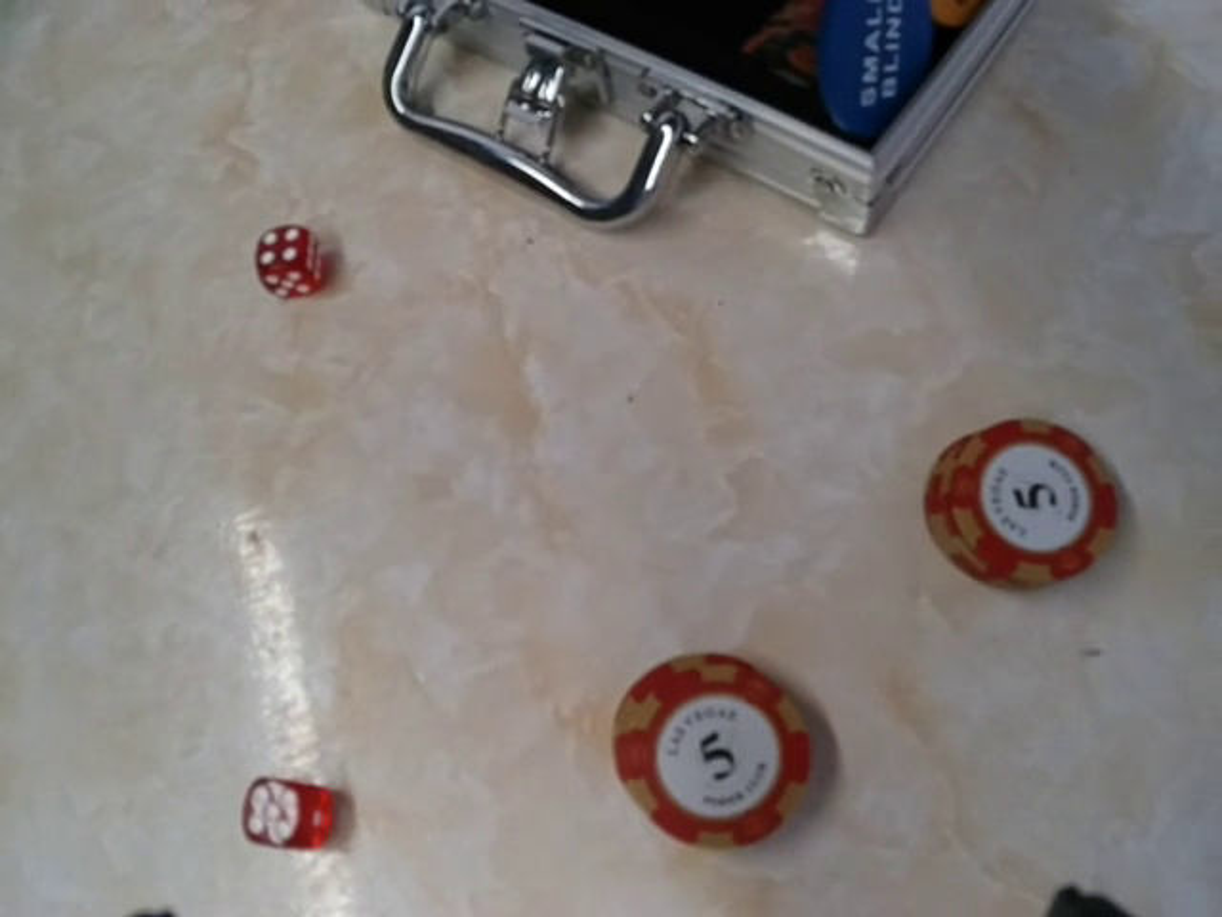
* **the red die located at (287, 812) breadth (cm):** 2.1
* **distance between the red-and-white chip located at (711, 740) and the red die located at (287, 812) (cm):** 9.7
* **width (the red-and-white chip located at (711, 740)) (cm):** 4.4
